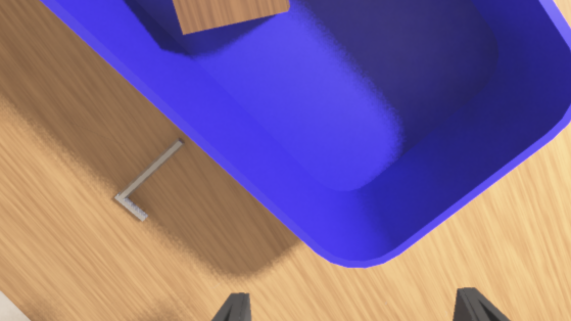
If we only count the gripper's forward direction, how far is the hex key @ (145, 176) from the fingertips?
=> Approximately 116 mm
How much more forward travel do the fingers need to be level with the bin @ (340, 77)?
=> Approximately 118 mm
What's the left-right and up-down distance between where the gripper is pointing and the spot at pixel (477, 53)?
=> Right by 65 mm and up by 47 mm
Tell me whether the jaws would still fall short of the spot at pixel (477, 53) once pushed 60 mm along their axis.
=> Yes
